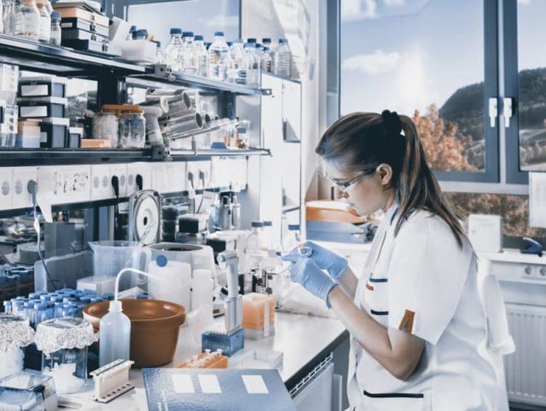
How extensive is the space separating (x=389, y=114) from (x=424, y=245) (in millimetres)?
377

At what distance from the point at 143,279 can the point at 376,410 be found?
36.3 inches

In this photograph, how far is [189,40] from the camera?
2.62 m

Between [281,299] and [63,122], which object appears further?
[281,299]

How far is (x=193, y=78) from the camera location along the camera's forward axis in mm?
2373

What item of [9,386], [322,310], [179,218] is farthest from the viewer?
[179,218]

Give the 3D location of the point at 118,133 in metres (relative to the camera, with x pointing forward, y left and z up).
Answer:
(2.11, 0.55, 0.25)

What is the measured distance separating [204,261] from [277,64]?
1.62 metres

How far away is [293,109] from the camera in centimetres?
359

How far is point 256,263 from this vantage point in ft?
8.18

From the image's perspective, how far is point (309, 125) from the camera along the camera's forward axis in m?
4.20

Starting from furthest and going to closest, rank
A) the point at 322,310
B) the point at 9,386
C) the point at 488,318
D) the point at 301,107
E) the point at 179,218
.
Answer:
the point at 301,107
the point at 179,218
the point at 322,310
the point at 488,318
the point at 9,386

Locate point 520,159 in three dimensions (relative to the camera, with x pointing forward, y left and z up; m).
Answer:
(3.79, -1.57, 0.29)

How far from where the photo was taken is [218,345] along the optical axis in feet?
5.80

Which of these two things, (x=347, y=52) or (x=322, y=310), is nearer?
(x=322, y=310)

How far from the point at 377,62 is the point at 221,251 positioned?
2.25 meters

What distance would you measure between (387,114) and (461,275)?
0.47 metres

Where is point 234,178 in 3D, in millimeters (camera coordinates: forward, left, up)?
(3094, 198, 138)

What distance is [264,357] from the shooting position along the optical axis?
1.72m

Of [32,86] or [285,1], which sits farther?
[285,1]

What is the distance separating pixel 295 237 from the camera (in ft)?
9.22

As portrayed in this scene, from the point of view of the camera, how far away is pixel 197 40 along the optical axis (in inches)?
106

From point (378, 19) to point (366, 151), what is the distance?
2.85 meters
